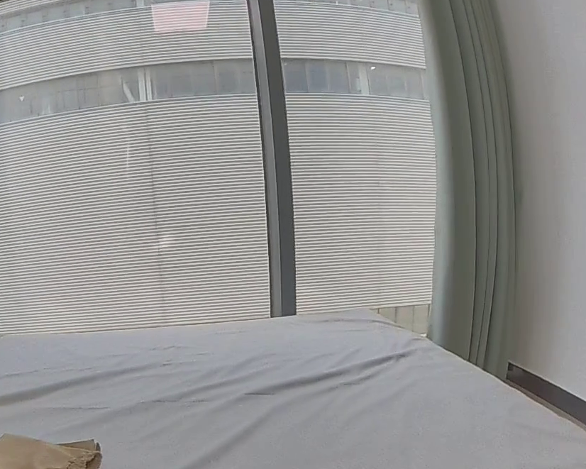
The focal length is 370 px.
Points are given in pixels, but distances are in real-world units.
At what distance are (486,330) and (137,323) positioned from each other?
158.1 cm

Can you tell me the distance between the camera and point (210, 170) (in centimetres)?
156.1

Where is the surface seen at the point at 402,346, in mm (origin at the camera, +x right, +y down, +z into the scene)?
(352, 332, 1139)

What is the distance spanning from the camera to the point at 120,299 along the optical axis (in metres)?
1.43

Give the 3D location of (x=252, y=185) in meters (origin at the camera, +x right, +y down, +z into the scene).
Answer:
(-0.170, -0.212, 1.619)

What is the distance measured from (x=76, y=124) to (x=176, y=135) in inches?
16.95

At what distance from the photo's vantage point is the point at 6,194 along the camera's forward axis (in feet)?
4.14

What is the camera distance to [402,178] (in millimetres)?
1685

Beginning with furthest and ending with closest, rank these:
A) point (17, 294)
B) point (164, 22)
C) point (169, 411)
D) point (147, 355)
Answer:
point (164, 22), point (17, 294), point (147, 355), point (169, 411)

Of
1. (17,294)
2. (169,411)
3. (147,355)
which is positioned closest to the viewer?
(169,411)

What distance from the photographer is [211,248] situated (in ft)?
5.13

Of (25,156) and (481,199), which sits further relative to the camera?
(481,199)

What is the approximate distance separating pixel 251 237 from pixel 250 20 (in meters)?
0.97

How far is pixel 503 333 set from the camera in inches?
65.25

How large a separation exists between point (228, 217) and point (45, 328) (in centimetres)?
95.4

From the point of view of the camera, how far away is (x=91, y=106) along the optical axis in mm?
1396

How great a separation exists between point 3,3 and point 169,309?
1651 millimetres

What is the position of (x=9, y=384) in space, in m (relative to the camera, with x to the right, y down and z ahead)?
(-0.743, 0.389, 0.728)

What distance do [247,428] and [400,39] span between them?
176.1 centimetres

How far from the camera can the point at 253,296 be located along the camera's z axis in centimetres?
162.1

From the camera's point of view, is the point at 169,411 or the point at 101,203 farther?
the point at 101,203

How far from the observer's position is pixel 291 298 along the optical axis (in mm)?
1554

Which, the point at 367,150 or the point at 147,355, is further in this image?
the point at 367,150
